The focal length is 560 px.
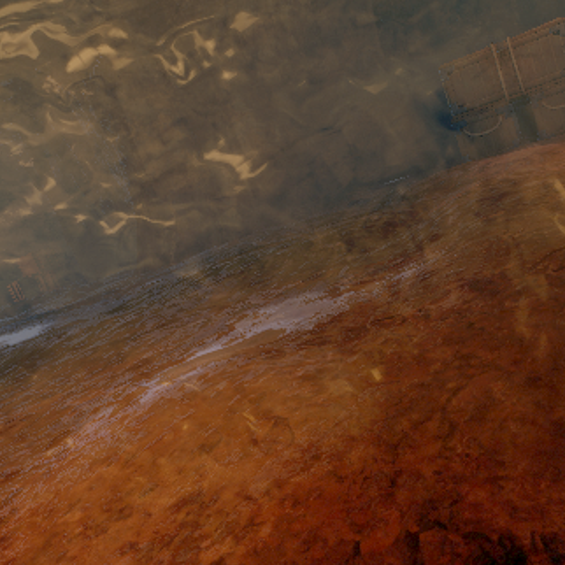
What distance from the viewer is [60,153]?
1462cm

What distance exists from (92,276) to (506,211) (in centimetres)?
1443

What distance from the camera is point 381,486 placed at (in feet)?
4.60

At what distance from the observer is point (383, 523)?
1.29 meters

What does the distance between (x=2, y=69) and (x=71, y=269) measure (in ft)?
26.2

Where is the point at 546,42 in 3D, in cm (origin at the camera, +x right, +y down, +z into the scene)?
(420, -379, 833)

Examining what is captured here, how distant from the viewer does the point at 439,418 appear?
1.58 meters

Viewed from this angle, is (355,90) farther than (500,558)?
Yes

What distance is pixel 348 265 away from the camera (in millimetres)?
4290

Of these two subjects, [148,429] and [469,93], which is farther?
[469,93]

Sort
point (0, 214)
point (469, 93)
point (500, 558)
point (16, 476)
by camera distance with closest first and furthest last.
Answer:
point (500, 558) < point (16, 476) < point (469, 93) < point (0, 214)

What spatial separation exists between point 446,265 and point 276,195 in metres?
9.62

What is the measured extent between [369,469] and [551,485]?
19.1 inches

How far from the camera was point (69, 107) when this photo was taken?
1315cm

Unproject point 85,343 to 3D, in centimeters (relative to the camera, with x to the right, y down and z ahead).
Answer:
(-161, 50, 501)

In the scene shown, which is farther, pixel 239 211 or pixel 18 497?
pixel 239 211

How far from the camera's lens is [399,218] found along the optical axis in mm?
5553

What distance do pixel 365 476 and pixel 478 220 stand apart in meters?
2.58

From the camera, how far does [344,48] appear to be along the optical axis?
12.8m

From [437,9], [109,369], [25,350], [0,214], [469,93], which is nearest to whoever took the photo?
[109,369]

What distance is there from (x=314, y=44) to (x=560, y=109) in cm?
612

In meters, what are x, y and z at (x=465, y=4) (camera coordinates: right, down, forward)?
(4.11, -6.18, 11.92)

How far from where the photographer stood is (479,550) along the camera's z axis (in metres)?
1.11
